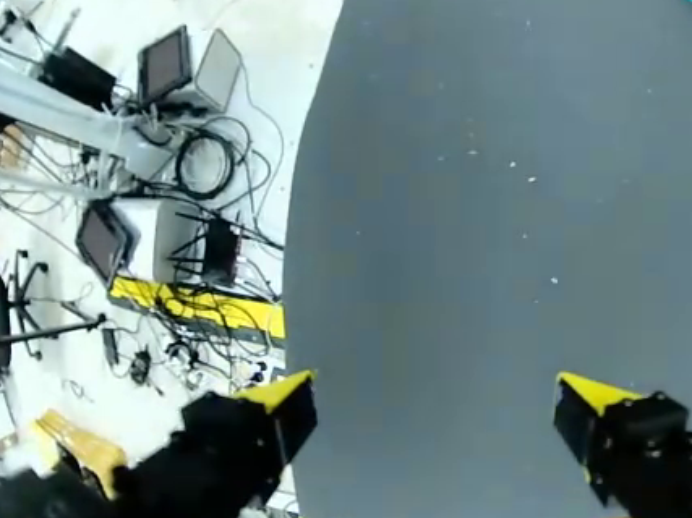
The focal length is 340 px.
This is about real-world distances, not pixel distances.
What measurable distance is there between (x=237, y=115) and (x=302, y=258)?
3.084 feet

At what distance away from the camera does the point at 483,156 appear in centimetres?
28.0

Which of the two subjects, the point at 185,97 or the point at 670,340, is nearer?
the point at 670,340

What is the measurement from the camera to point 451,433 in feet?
0.948

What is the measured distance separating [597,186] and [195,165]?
1136mm

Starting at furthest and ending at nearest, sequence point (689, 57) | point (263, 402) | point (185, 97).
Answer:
point (185, 97) → point (689, 57) → point (263, 402)

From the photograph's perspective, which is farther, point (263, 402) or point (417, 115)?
point (417, 115)

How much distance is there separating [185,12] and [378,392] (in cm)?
183.7

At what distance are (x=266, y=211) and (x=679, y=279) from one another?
1.009m

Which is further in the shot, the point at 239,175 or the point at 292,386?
the point at 239,175

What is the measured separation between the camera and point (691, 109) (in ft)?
0.739

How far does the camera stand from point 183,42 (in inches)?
32.15

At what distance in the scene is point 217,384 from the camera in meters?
1.165

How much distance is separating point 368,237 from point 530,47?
0.265m

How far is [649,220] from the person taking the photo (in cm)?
24.6

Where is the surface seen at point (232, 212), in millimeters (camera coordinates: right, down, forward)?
(-373, -143, 1054)

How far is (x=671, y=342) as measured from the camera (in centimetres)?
23.9

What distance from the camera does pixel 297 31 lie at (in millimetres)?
1021

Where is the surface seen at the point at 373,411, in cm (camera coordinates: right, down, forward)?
(2.0, 14.6, 30.3)

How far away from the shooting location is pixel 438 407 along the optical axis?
0.954 ft

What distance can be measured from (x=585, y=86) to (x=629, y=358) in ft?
0.986

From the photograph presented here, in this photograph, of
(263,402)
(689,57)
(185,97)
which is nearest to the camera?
(263,402)

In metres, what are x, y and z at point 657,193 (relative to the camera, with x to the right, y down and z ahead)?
(0.323, -0.071, 0.243)
